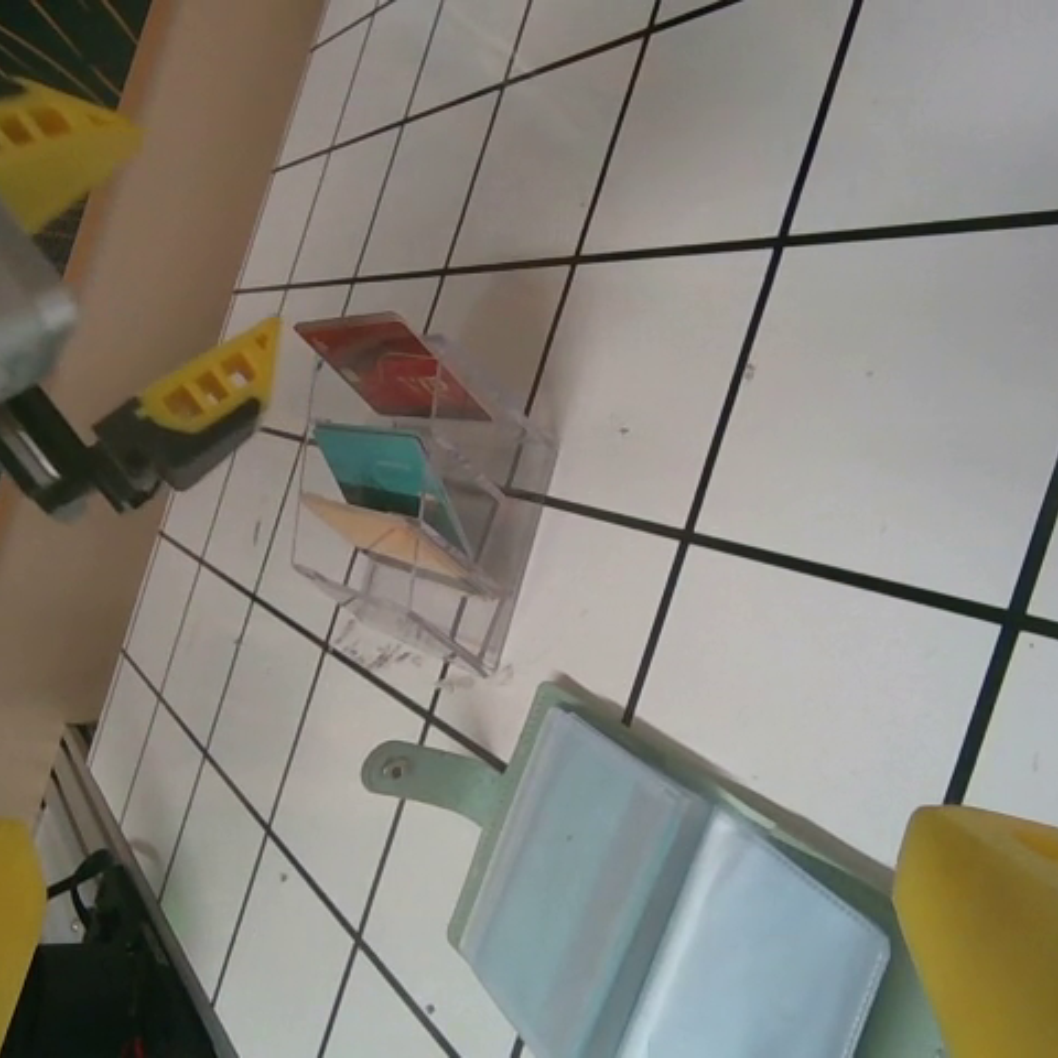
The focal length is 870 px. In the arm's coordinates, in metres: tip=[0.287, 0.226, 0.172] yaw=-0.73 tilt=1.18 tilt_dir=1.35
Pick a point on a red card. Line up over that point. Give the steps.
Red card: pixel (375, 351)
Spot straight below the gripper: (1042, 908)
Error right in the image ≈ -0.147 m
Error up in the image ≈ 0.206 m
Image right, in the arm's axes = (cos(yaw), sin(yaw)) = (cos(-0.73), sin(-0.73)) = (0.745, -0.667)
Image up, in the arm's axes = (-sin(yaw), cos(yaw)) = (0.667, 0.745)
Move = error right × image right + error up × image up = -0.147 × (0.745, -0.667) + 0.206 × (0.667, 0.745) = (0.028, 0.252) m
Goal = tip + move = (0.287, 0.226) + (0.028, 0.252) = (0.315, 0.478) m
Length of the move = √(0.028² + 0.252²) = 0.254 m
Already lined up (within 0.02 m)? 0.254 ≥ 0.02, so no
